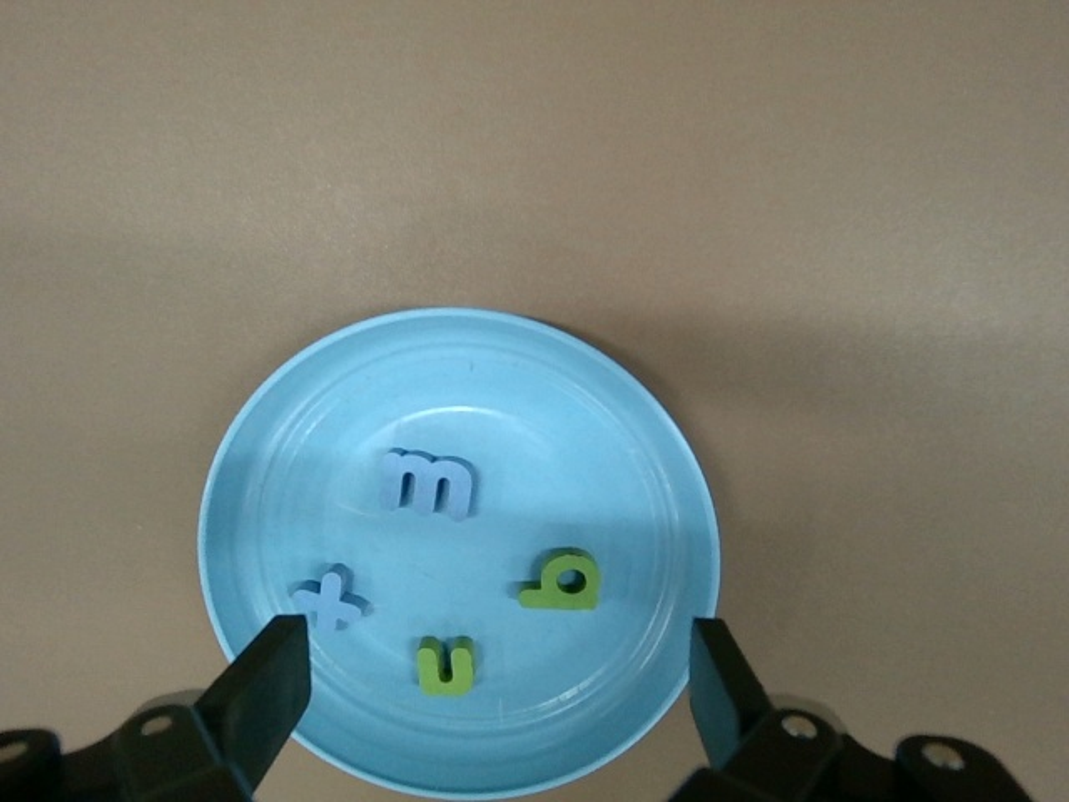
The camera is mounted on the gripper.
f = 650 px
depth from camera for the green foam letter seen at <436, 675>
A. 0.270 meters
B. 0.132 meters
A

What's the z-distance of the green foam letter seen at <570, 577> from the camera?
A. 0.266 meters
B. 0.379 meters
A

